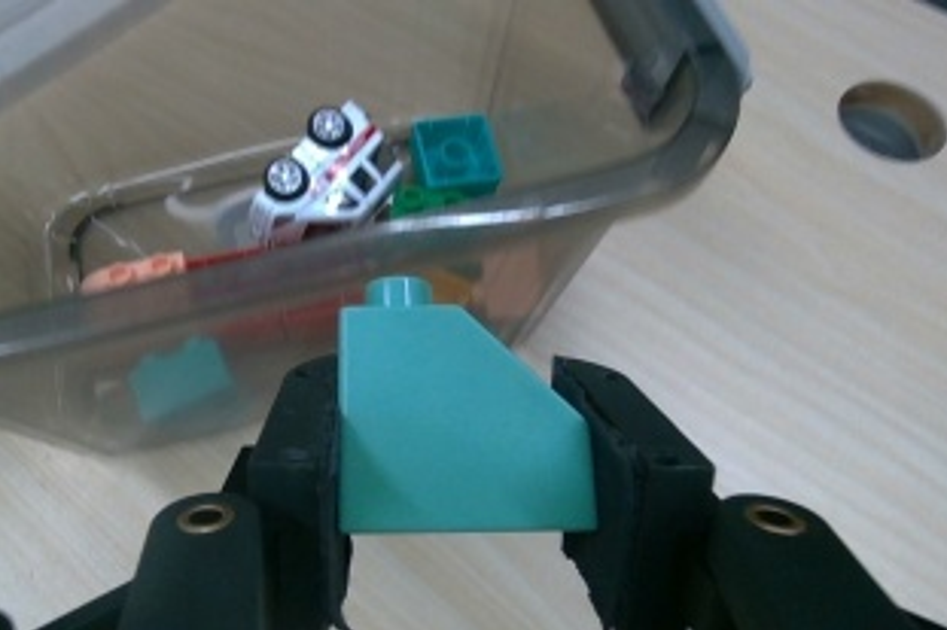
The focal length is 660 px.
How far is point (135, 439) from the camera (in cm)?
23.5
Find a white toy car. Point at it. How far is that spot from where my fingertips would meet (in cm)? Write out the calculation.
Where the fingertips would meet: pixel (447, 403), depth ≈ 11.2 cm
White toy car: pixel (330, 184), depth ≈ 24.8 cm
Ahead = object depth - fingertip depth = 24.8 - 11.2 = 13.6 cm
Right of the fingertips ≈ -3.3 cm
Down from the fingertips ≈ -7.4 cm
Total distance = √(ahead² + right² + down²) = √(13.6² + (-3.3)² + (-7.4)²) = 15.8 cm
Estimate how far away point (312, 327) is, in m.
0.178
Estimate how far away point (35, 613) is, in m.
0.231
